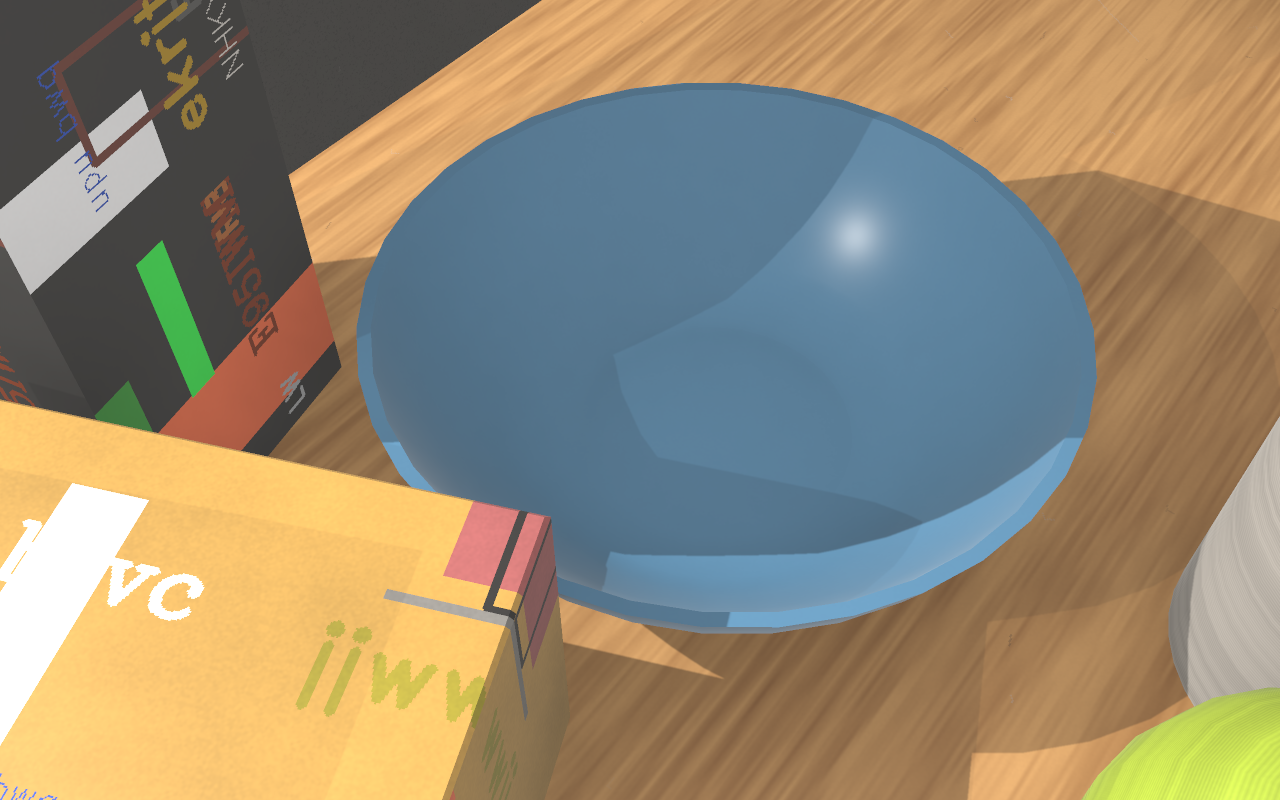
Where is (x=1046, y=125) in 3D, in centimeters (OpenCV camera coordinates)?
(12.2, -8.2, 38.1)

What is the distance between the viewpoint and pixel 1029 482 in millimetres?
248

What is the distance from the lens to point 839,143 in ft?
1.036

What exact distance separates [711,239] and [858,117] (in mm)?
48

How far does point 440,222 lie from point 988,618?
0.152m

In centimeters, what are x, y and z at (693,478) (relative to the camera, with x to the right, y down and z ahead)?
(1.2, 1.8, 29.3)

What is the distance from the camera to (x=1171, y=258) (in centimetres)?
34.4

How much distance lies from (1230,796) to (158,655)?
0.155m

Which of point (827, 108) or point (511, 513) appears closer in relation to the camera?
point (511, 513)

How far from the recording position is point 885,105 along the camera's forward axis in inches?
15.22

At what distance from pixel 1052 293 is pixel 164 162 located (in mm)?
184

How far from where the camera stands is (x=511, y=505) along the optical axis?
0.274 m

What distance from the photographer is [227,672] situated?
185 millimetres

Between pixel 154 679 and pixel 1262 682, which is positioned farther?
pixel 1262 682

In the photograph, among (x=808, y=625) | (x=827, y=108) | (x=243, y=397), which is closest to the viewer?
(x=808, y=625)

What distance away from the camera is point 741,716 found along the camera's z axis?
0.260 metres

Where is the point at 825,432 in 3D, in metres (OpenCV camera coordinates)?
(0.044, 0.008, 0.301)

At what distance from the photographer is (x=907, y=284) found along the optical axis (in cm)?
31.1

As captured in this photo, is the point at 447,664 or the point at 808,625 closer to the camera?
the point at 447,664

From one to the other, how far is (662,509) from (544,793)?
2.75 inches

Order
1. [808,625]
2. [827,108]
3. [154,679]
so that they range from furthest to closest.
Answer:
1. [827,108]
2. [808,625]
3. [154,679]

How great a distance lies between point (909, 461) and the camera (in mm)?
291

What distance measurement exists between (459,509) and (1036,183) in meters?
0.229
